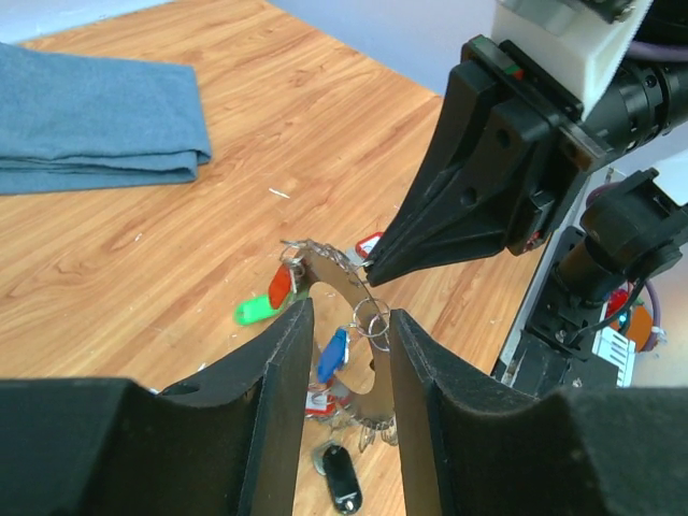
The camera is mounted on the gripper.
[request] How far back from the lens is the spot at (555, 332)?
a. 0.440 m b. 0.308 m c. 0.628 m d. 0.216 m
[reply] a. 0.440 m
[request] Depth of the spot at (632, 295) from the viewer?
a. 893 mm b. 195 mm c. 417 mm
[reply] c. 417 mm
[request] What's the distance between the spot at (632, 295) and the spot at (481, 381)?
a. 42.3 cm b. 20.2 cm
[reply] a. 42.3 cm
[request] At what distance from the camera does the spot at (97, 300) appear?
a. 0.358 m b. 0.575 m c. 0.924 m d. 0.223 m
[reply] a. 0.358 m
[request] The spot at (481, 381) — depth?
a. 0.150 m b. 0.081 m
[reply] b. 0.081 m
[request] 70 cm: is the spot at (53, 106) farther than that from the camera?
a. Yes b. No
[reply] b. No
